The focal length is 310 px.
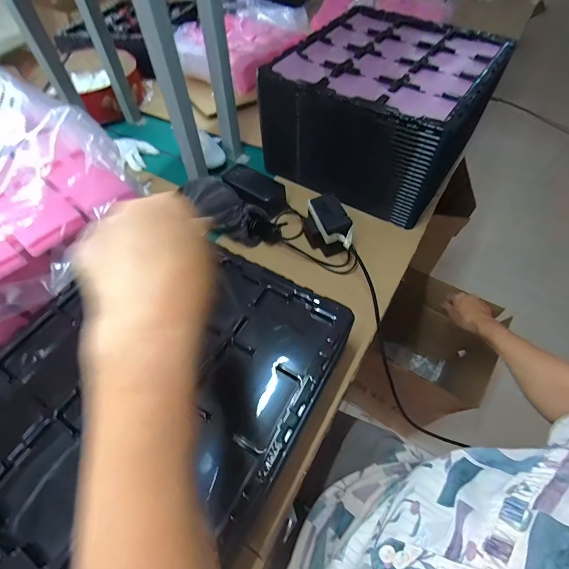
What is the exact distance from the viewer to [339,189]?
1.890 feet

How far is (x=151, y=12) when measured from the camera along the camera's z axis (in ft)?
1.309

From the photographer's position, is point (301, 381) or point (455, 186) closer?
point (301, 381)

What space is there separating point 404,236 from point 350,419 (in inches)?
13.67

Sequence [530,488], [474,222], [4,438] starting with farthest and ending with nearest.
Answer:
1. [474,222]
2. [4,438]
3. [530,488]

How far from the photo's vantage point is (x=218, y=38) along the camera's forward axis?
526mm

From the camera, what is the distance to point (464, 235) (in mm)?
1317

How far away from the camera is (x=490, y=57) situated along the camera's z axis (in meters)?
0.532

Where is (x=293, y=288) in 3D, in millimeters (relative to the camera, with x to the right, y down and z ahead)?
(11, 5, 399)

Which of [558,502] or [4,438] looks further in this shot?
[4,438]

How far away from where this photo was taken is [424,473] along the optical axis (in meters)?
0.289

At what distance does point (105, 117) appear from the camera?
78.5cm

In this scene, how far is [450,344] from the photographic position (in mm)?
885

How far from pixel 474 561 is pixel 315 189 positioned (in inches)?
21.86

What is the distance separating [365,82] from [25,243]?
544 mm

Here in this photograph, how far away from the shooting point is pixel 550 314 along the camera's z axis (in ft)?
4.376

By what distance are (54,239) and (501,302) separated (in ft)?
5.533

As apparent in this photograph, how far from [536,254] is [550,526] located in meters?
1.439

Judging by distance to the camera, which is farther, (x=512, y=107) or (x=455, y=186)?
(x=512, y=107)

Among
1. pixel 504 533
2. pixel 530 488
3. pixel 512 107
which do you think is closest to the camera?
pixel 504 533

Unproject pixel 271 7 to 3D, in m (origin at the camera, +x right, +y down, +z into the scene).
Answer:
(-0.037, -0.814, 0.909)

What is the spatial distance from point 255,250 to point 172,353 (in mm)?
418

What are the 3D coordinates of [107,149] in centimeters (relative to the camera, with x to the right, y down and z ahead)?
(-24.0, -18.3, 42.1)
